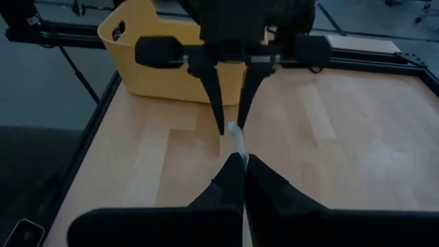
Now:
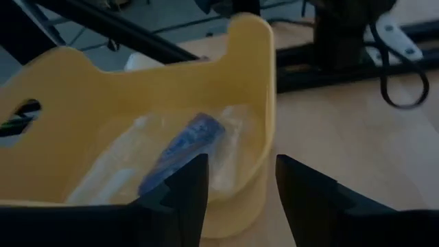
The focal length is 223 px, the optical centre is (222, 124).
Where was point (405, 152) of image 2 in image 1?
[305, 94]
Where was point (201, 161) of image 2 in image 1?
on the gripper
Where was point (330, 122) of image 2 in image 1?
[278, 78]
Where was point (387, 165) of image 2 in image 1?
[298, 96]
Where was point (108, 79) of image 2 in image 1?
[165, 26]
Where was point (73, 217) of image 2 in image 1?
on the gripper
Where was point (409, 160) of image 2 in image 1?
[306, 96]
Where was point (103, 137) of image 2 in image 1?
hidden
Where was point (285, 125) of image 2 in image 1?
hidden
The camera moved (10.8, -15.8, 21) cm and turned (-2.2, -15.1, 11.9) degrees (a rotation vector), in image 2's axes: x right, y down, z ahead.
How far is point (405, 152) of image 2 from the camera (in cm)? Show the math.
Same point in image 1: (305, 94)
Lens distortion: small
With the camera's turn undone = (305, 94) rotated by (2.2, 15.1, -11.9) degrees = (371, 54)
Parallax in y = 54 − 152 = -98 px
Pixels from centre = 54 − 124 = -70 px
Depth = (focal length × move down − pixels from centre × move ahead) / parallax = (223 × (-15.8) − (-70) × 21) / (-98) = (-3523.4 − (-1470)) / (-98) = -2053.4 / (-98) = 21.0 cm
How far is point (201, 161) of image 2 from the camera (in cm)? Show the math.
Same point in image 1: it moves with the camera, so can't triangulate
Depth by eye ≈ 9.3 cm
